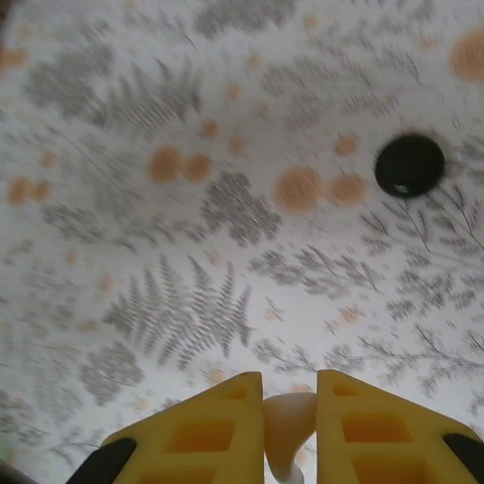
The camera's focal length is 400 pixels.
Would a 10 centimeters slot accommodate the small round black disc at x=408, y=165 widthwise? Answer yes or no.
Yes

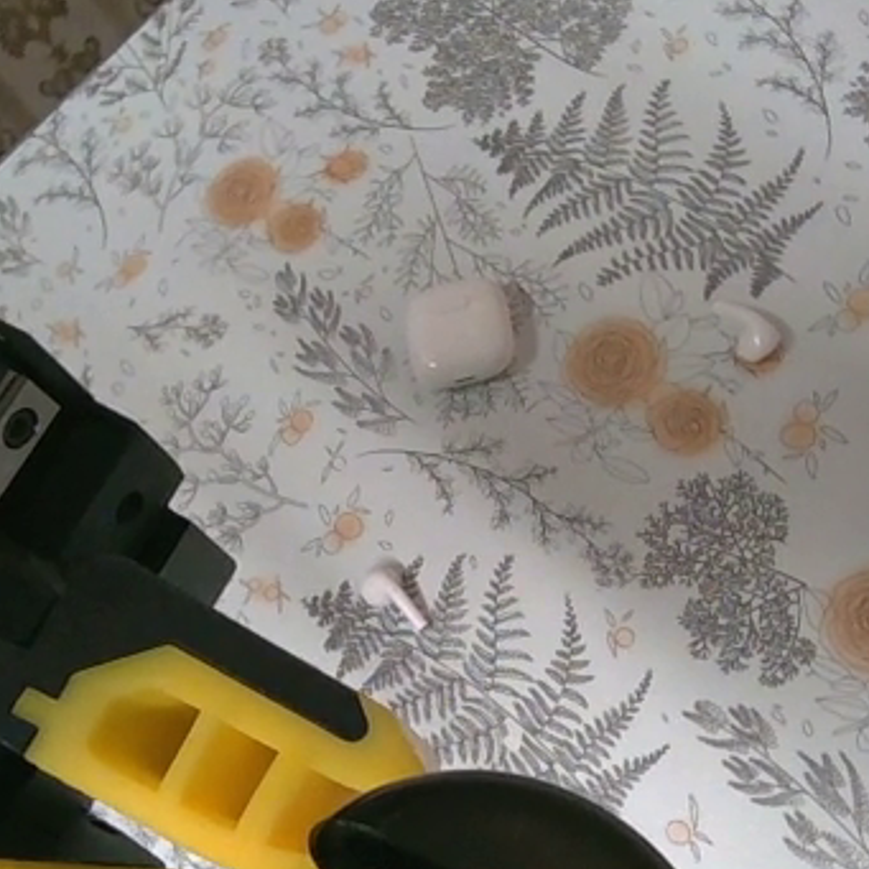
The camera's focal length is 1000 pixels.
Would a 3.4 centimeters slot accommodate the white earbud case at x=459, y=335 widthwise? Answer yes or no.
No

